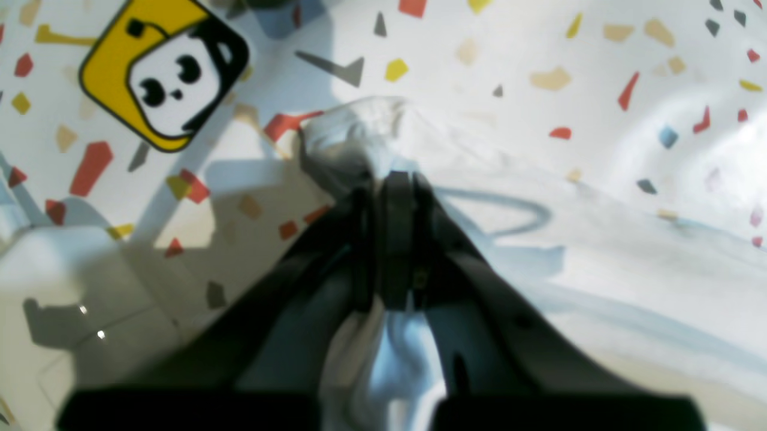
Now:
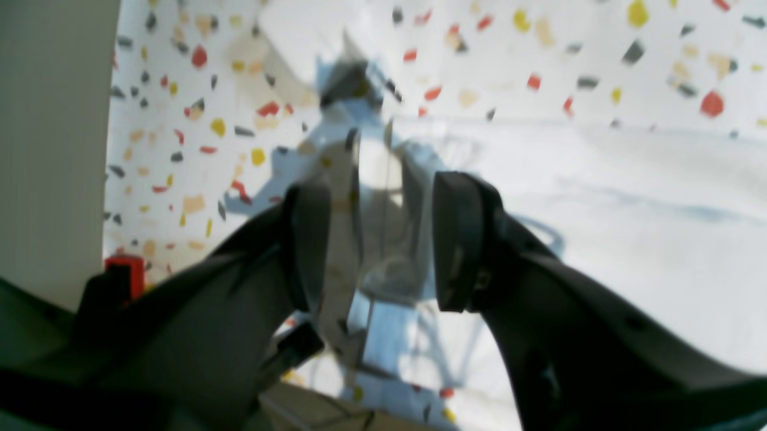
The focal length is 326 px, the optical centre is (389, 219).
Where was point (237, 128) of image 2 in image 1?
out of view
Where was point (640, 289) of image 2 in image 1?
out of view
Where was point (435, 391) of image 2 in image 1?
out of view
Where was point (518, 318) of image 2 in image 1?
on the gripper
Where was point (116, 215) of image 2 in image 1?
out of view
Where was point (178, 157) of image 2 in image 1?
out of view
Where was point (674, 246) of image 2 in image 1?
out of view
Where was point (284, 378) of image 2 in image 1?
out of view
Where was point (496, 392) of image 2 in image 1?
out of view
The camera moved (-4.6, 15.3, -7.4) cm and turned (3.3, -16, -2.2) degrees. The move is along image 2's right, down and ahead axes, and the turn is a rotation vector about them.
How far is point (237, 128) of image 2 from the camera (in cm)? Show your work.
Match in image 1: out of view, so can't triangulate
Estimated depth: about 22.6 cm
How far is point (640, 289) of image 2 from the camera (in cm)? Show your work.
Match in image 1: out of view, so can't triangulate
Estimated depth: about 18.0 cm
